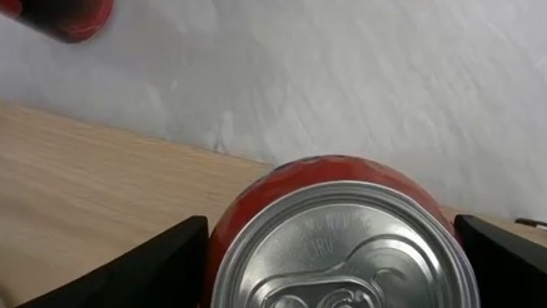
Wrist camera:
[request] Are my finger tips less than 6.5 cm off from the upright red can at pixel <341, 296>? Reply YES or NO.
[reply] YES
